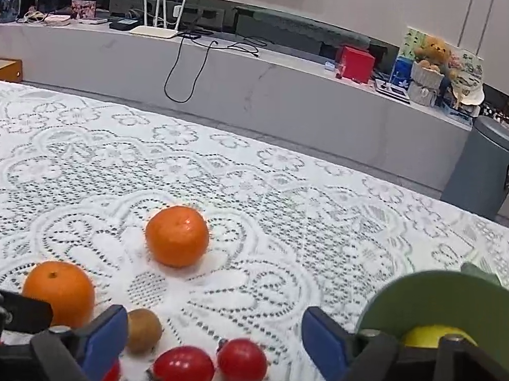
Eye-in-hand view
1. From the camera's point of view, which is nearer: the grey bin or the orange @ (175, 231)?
The orange
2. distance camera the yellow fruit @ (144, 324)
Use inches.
8.8 inches
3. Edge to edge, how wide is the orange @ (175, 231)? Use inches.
1.8 inches
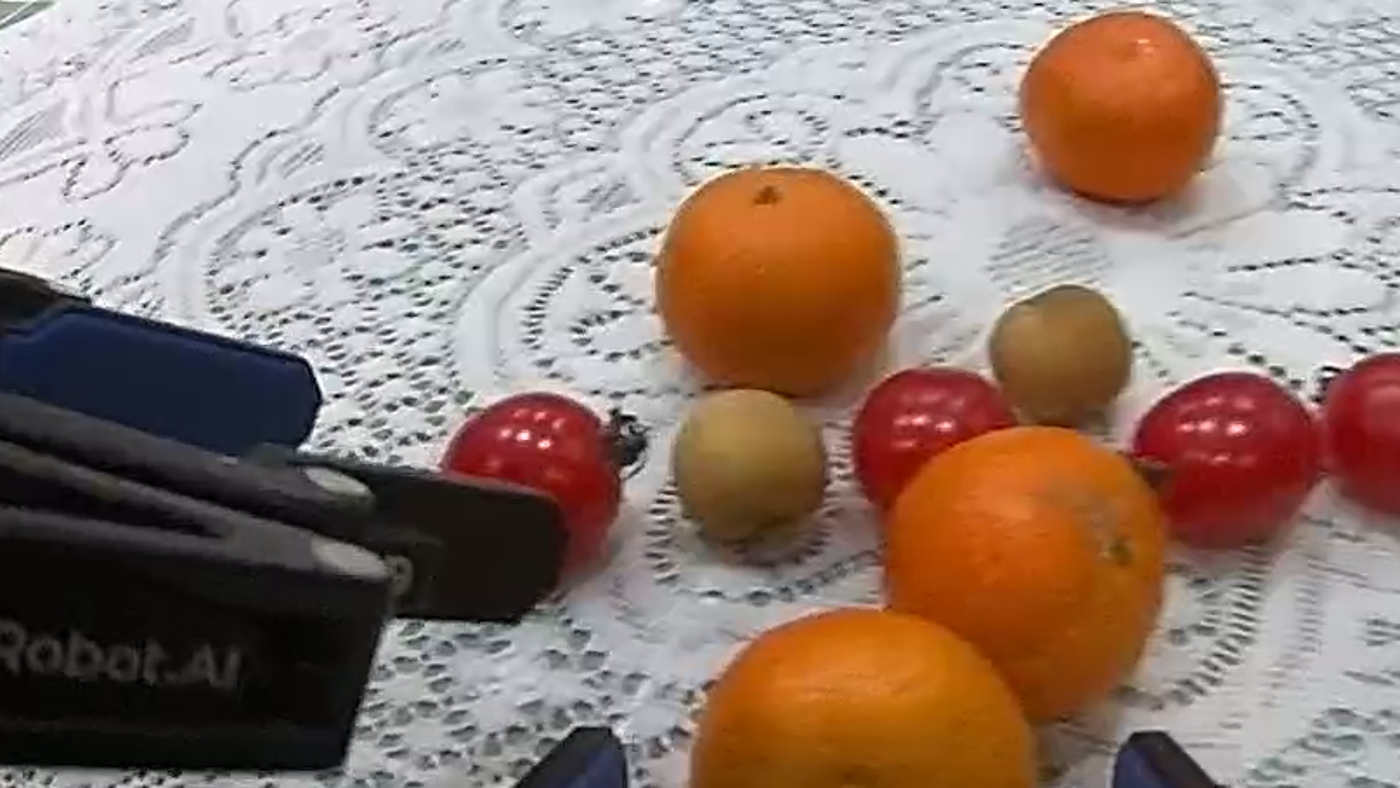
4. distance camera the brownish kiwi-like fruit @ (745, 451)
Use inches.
8.5 inches
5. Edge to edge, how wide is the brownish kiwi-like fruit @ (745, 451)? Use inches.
1.0 inches
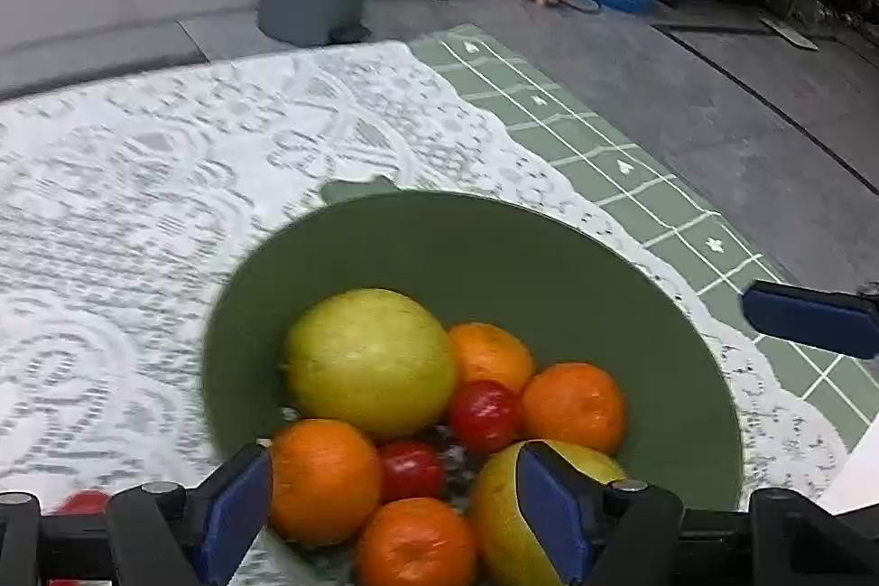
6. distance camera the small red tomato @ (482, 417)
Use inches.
10.1 inches
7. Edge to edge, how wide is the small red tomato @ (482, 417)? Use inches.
1.1 inches
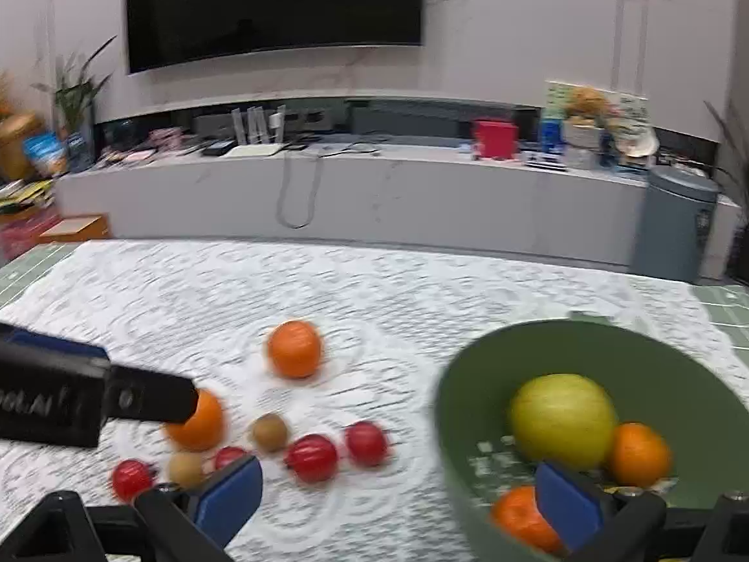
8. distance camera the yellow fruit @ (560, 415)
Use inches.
10.8 inches
